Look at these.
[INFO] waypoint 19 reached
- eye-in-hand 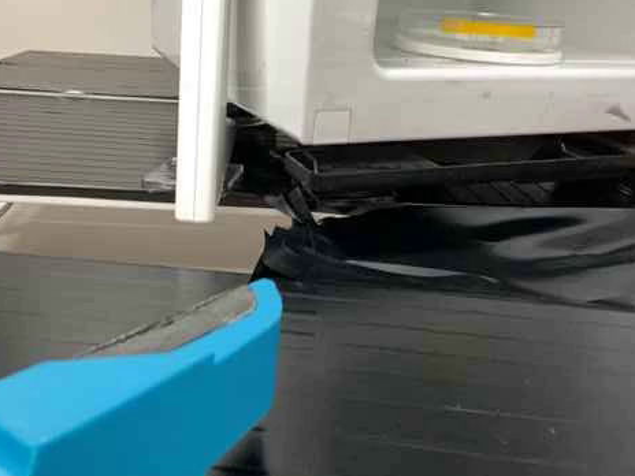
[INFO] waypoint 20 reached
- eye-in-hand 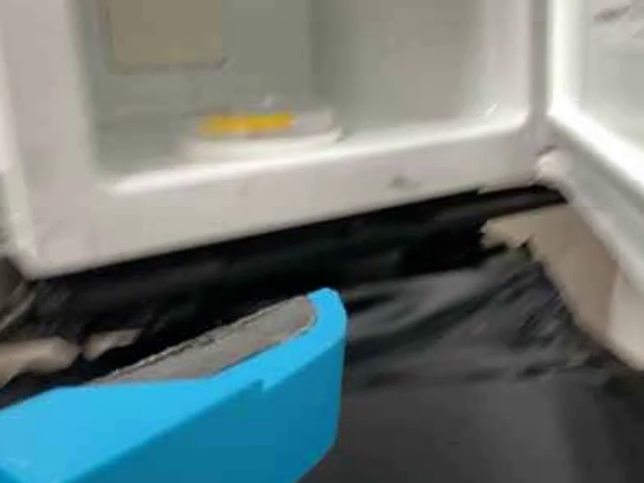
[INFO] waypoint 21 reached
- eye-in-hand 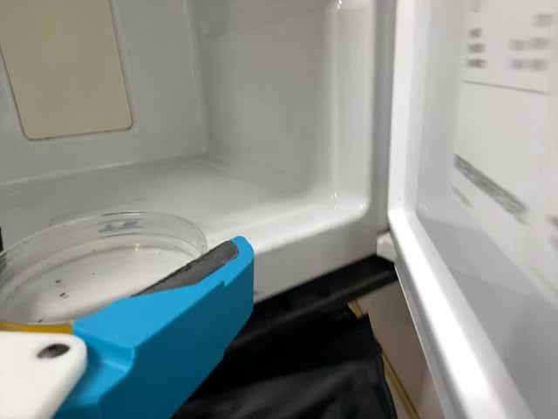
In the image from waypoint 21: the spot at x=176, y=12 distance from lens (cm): 35.2
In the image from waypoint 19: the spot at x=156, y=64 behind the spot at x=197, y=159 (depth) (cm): 47.0
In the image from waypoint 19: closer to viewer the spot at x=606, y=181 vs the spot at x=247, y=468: spot at x=247, y=468
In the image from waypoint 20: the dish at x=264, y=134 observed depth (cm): 38.1
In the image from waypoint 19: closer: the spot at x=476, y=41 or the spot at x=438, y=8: spot at x=476, y=41
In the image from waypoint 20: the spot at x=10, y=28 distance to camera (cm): 30.1
